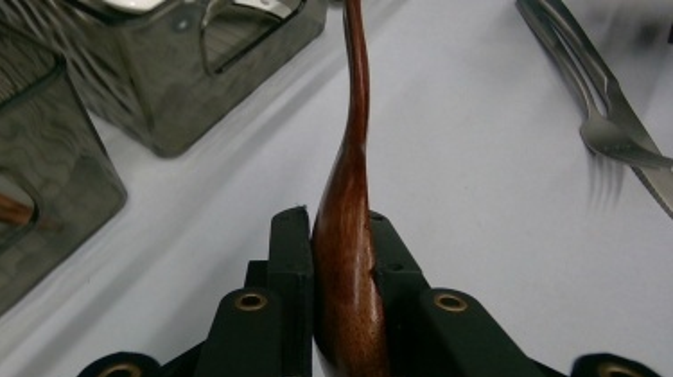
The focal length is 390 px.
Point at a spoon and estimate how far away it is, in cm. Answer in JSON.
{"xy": [356, 126], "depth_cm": 9.1}
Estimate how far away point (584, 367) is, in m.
0.058
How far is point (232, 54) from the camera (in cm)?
19.5
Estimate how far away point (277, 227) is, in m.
0.095
